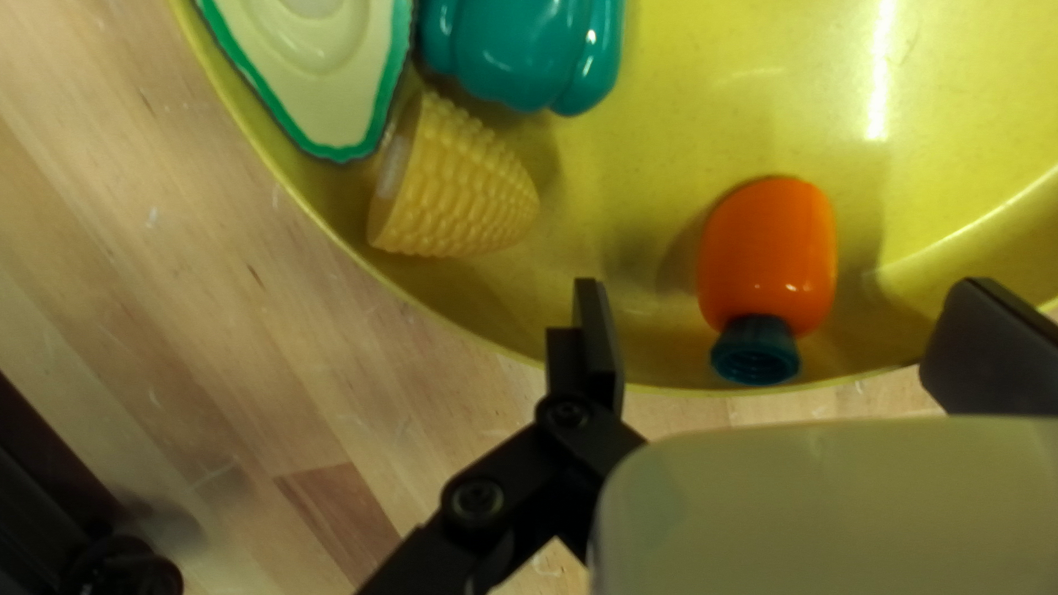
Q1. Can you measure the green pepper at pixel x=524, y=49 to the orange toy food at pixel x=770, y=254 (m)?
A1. 0.077 m

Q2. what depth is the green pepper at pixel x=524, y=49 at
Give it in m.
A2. 0.119 m

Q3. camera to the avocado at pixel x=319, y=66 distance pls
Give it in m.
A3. 0.126 m

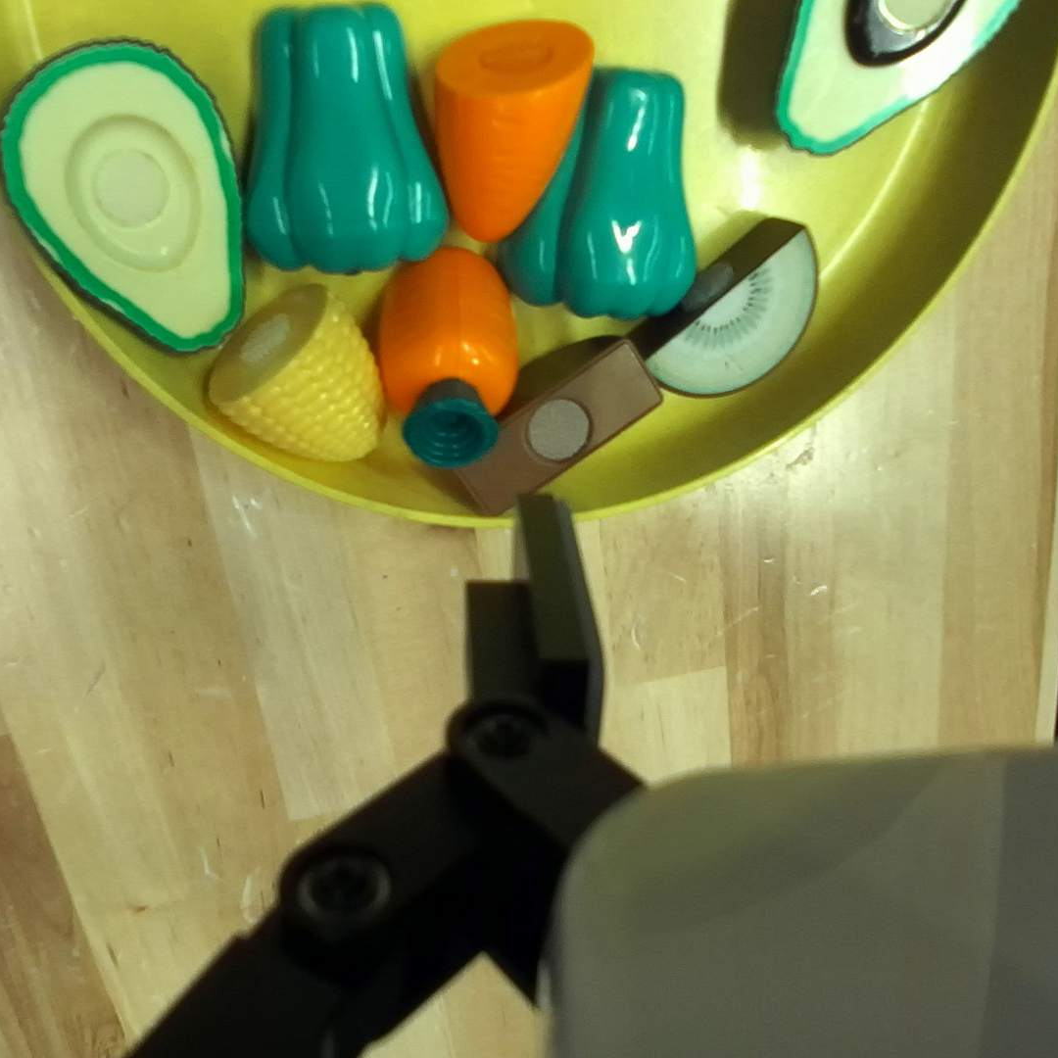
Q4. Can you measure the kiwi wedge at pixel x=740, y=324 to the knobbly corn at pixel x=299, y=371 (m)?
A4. 0.109 m

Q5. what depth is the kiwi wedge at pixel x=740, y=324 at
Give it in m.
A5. 0.256 m

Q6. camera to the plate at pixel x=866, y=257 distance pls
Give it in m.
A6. 0.272 m

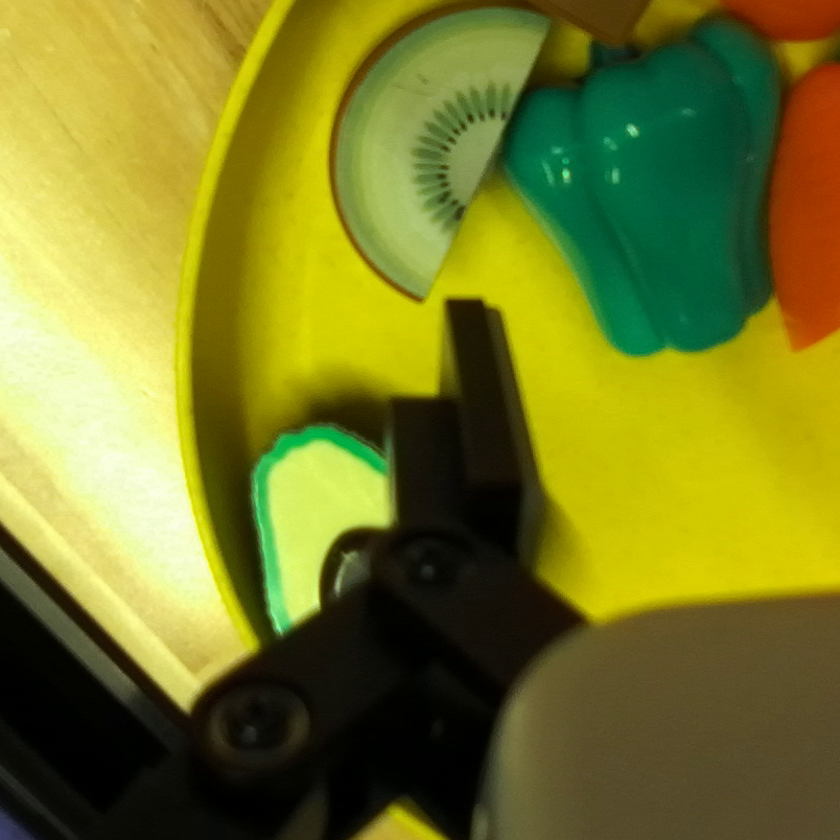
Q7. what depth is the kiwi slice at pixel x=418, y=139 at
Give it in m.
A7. 0.178 m

